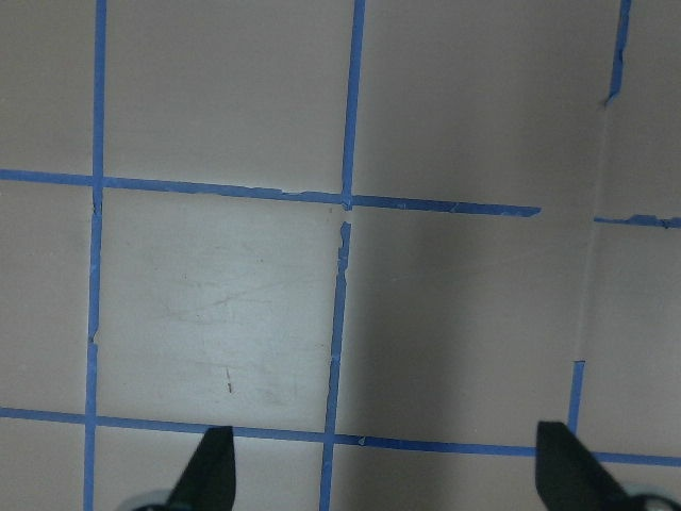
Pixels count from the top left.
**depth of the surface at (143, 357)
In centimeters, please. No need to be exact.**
That's 49 centimeters.

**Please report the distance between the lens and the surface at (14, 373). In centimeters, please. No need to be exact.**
That's 49 centimeters.

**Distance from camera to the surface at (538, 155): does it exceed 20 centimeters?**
yes

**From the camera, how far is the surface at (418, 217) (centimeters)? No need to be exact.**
Estimated at 47 centimeters.

